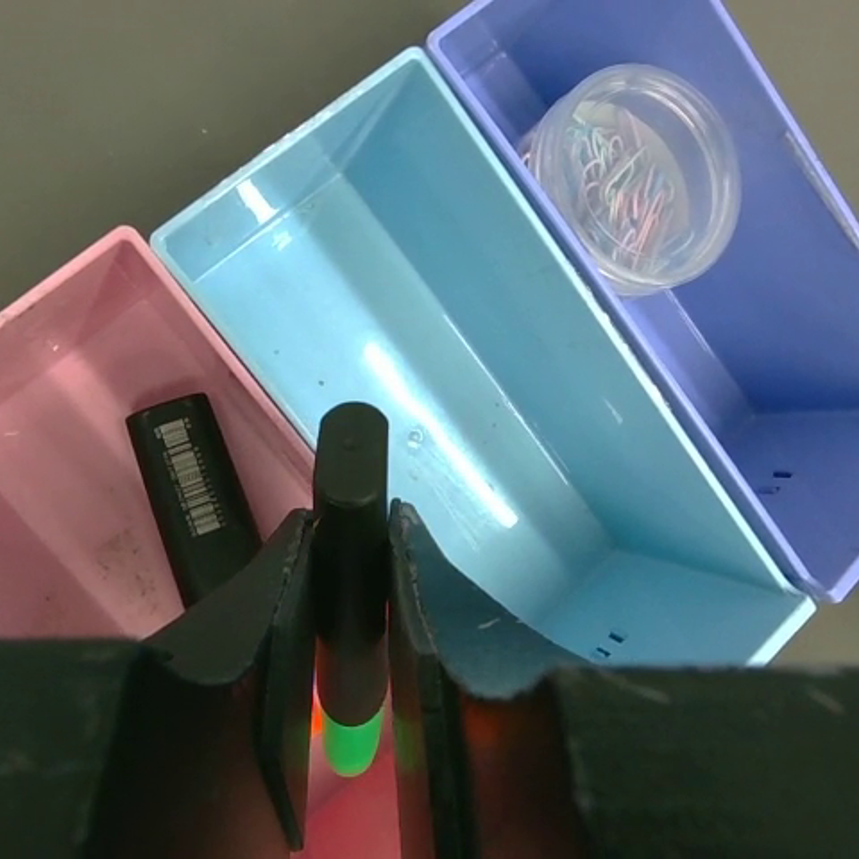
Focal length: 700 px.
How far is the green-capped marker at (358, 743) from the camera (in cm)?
15.8
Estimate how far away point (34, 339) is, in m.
0.159
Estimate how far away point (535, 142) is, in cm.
18.1
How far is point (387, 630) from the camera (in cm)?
13.3
